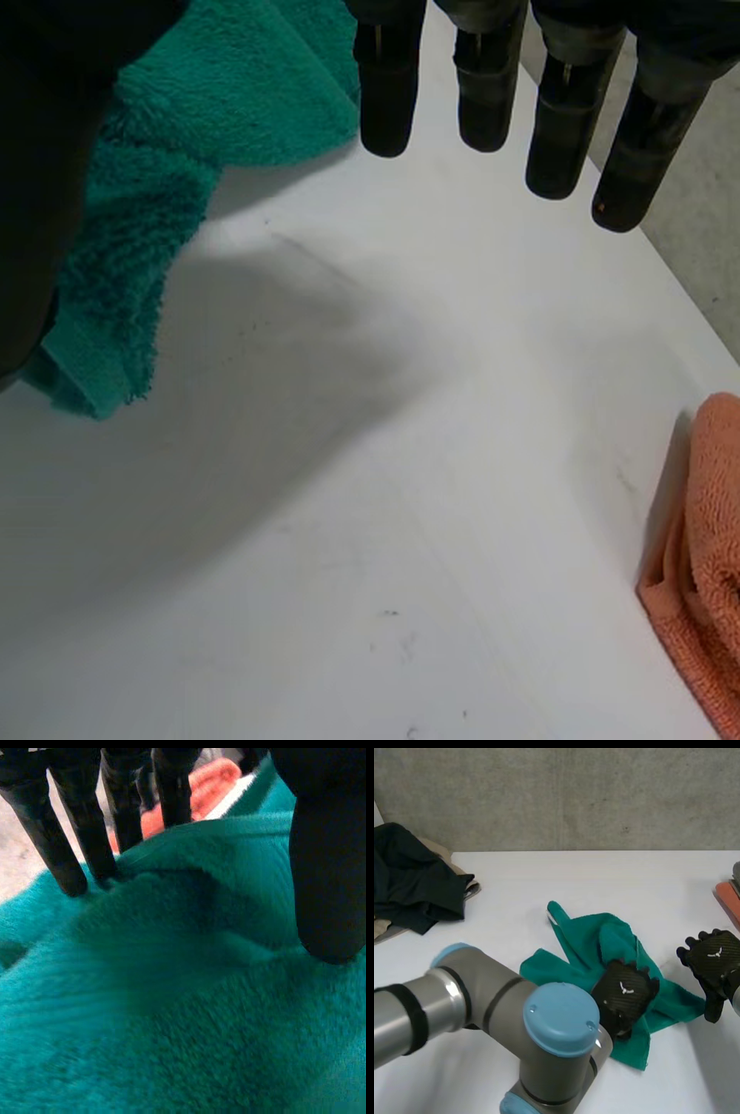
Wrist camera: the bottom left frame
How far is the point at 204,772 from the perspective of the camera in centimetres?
46.8

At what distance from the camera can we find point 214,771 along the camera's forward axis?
0.49 m

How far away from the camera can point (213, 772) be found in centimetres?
48.5

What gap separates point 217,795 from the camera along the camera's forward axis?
0.50 m
